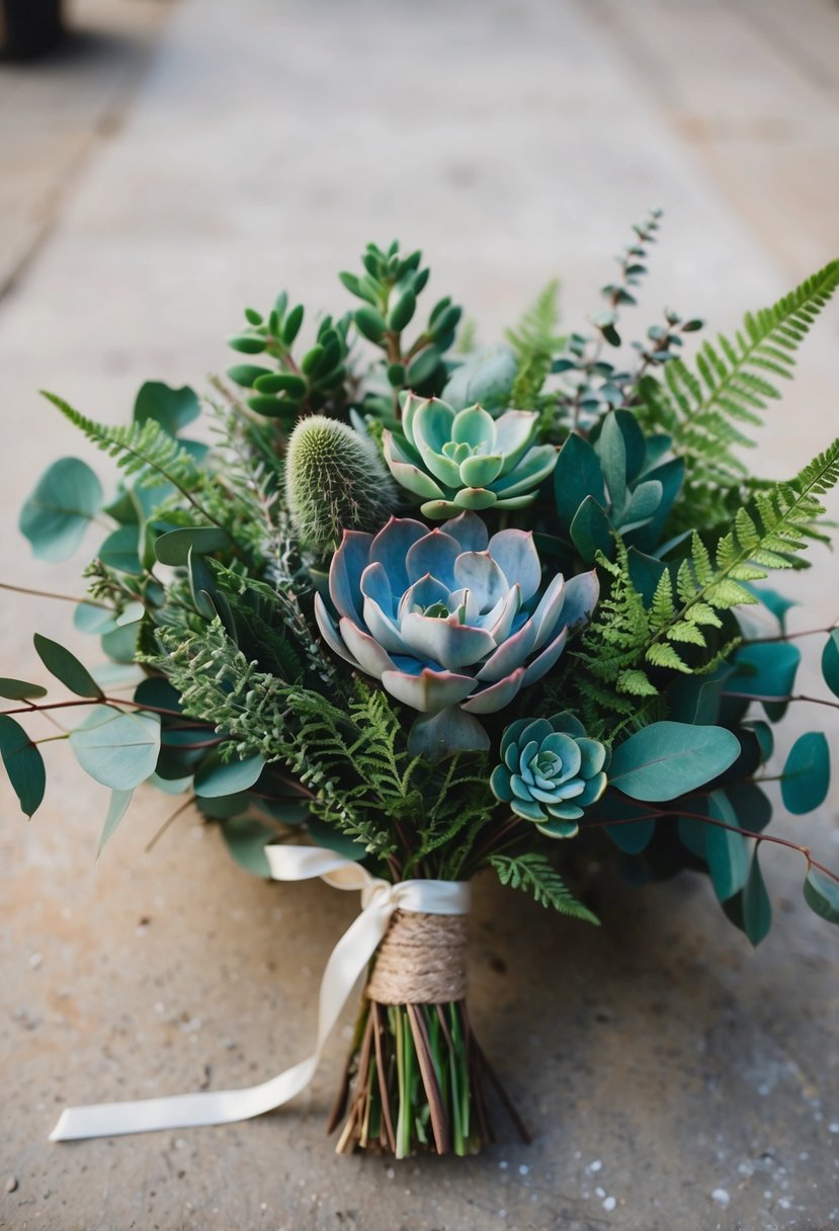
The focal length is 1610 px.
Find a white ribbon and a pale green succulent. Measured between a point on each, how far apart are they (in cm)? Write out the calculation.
White ribbon: pixel (330, 1001), depth ≈ 77.5 cm
Pale green succulent: pixel (467, 457), depth ≈ 71.7 cm
Offset in the image plane ≈ 26.4 cm
Depth offset = 77.5 - 71.7 = 5.8 cm
Straight-line distance = √(offset in the image plane² + depth offset²) = √(26.4² + 5.8²) = 27.0 cm
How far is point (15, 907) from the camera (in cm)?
87.0
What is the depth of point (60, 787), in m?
0.938
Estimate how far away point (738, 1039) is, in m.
0.816
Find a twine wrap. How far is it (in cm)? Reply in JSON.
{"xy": [421, 961], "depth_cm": 76.1}
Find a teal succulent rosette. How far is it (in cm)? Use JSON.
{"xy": [450, 621], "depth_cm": 65.1}
